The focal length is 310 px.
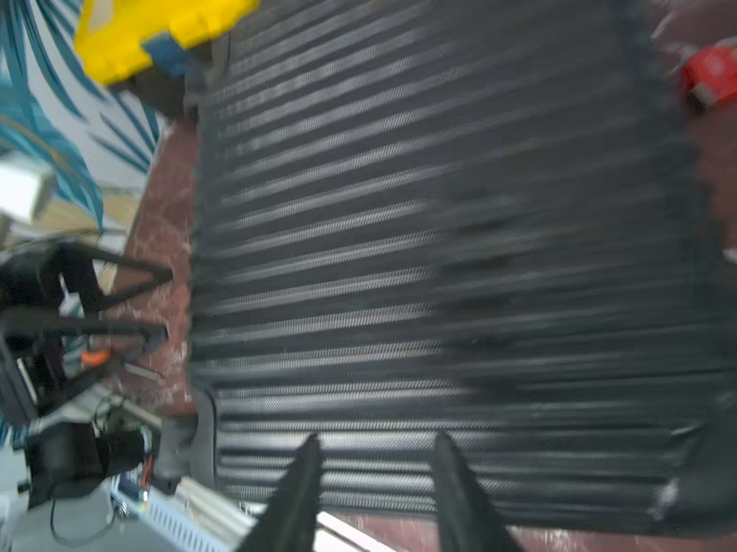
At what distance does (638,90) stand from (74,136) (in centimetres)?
88.1

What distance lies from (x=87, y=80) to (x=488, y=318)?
872mm

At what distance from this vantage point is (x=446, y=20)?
0.21m

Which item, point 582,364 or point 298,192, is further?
point 298,192

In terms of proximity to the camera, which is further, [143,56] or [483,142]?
[143,56]

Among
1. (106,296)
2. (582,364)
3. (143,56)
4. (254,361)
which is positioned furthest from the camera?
(143,56)

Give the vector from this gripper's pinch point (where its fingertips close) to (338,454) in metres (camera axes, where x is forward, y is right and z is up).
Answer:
(0.096, -0.021, -0.052)

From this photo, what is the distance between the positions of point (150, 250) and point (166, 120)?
0.29m

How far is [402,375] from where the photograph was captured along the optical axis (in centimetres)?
18.2

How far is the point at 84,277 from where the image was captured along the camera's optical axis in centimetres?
27.8

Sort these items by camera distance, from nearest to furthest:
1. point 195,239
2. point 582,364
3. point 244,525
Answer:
point 582,364 → point 195,239 → point 244,525

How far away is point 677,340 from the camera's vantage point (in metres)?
0.14

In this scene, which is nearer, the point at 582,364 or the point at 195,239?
the point at 582,364

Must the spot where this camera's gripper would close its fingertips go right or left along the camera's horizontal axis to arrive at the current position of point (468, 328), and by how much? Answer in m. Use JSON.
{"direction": "right", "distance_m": 0.053}

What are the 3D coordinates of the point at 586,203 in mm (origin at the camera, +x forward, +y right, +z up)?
(161, 116, 36)

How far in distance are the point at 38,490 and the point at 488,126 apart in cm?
60.6

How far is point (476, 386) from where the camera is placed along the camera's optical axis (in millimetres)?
169

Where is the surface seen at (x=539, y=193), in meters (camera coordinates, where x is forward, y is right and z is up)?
(0.170, 0.095, 0.043)

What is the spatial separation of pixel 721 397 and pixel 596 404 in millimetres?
48

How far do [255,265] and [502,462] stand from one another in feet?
0.64

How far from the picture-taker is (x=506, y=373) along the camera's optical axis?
0.17 m

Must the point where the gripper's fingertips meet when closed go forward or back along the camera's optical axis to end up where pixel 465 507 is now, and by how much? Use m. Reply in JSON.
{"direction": "back", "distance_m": 0.029}

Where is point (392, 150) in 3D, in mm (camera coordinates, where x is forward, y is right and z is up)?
(206, 16, 78)

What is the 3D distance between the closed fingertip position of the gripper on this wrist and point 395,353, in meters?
0.09

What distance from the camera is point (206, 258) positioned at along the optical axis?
0.818 ft

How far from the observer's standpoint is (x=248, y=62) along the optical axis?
28.2 centimetres

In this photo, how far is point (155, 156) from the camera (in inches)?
27.15
